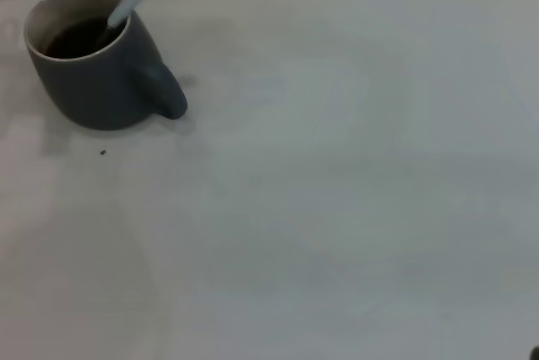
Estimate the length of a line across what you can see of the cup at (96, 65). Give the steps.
Real size ≈ 9.2 cm
Edge pixels: (49, 94), (149, 35)
Size in pixels = √((149 − 49)² + (94 − 35)²) = 116 px
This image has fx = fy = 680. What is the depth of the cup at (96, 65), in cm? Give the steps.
Depth = focal length × real size ÷ size in pixels = 680 × 9.2 ÷ 116 = 53.9 cm
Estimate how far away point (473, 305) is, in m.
0.501
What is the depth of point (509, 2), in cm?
64.8
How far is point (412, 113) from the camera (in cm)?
58.6
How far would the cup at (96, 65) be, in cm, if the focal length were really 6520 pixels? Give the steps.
Depth = focal length × real size ÷ size in pixels = 6520 × 9.2 ÷ 116 = 517.1 cm
